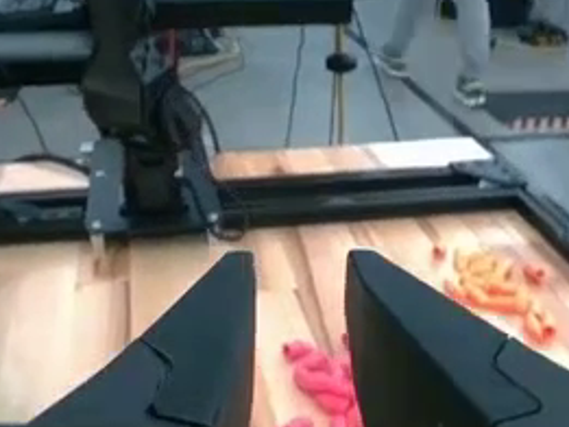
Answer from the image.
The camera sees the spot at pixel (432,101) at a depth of 134.5 in.
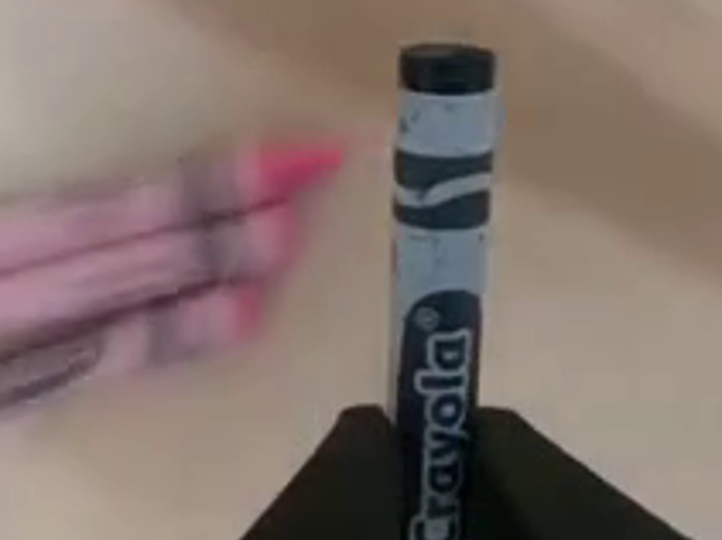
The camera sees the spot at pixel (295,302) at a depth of 6.0 in.
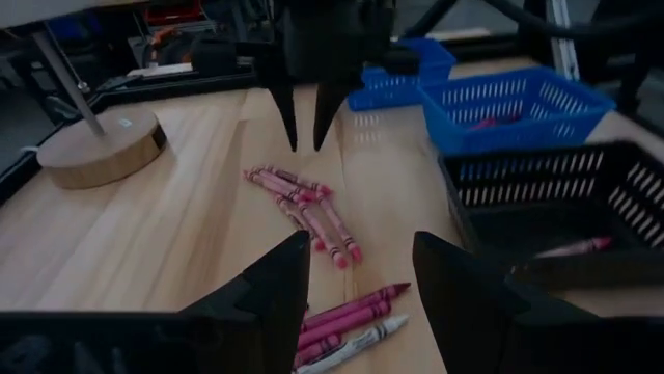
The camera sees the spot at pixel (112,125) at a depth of 17.1 in.
